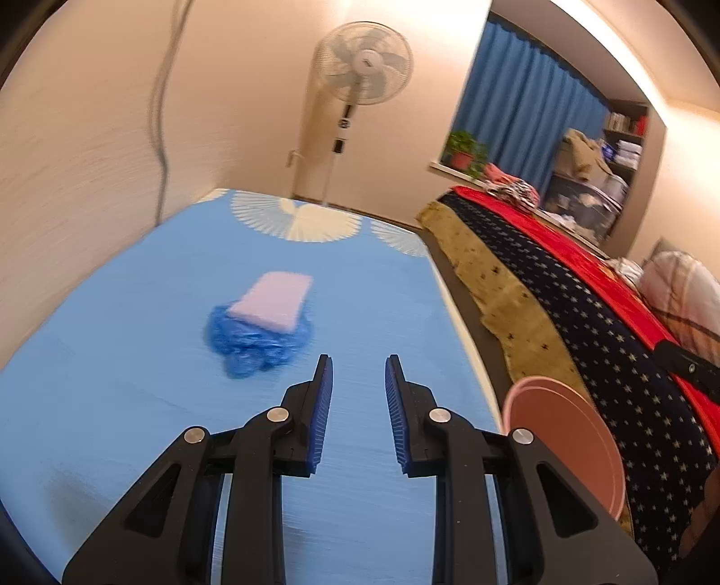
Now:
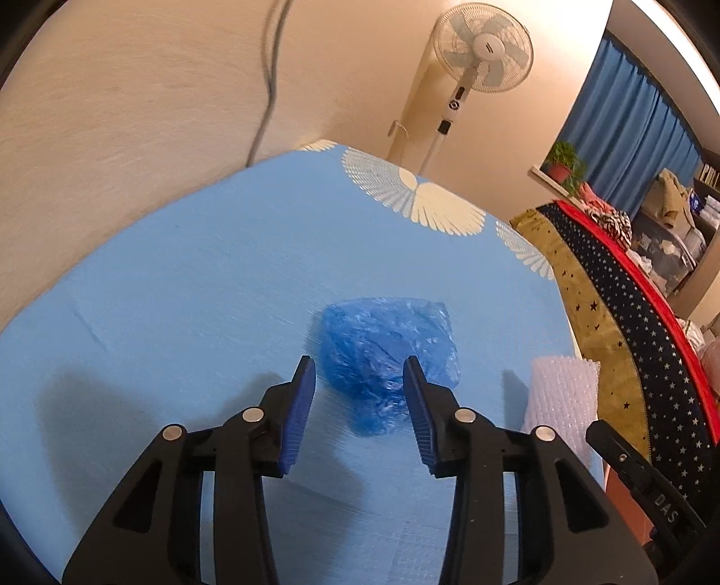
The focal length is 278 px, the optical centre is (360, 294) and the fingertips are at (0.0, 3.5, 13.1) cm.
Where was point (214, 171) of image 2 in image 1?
[129, 237]
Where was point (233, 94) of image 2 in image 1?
[135, 173]
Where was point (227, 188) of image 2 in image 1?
[139, 250]
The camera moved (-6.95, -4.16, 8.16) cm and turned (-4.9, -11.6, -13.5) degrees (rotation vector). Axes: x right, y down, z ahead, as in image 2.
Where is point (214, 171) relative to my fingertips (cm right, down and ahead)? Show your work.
In image 1: (129, 237)
Lens distortion: too large to triangulate
Depth by eye ≈ 24.5 cm
Right of the camera ≈ -15.5 cm
Down from the camera ≈ -13.0 cm
From the fingertips = (right, down, depth) - fingertips = (-15.5, -13.0, 24.5) - (0.0, 3.5, 13.1) = (-15.5, -16.5, 11.4) cm
Between the fingers? no
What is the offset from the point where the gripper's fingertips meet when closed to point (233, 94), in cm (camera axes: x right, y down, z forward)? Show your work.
In image 1: (135, 173)
Lens distortion: too large to triangulate
Depth by eye ≈ 19.7 cm
Right of the camera ≈ -12.3 cm
Down from the camera ≈ -19.5 cm
From the fingertips = (right, down, depth) - fingertips = (-12.3, -19.5, 19.7) - (0.0, 3.5, 13.1) = (-12.3, -23.0, 6.6) cm
Between the fingers? no
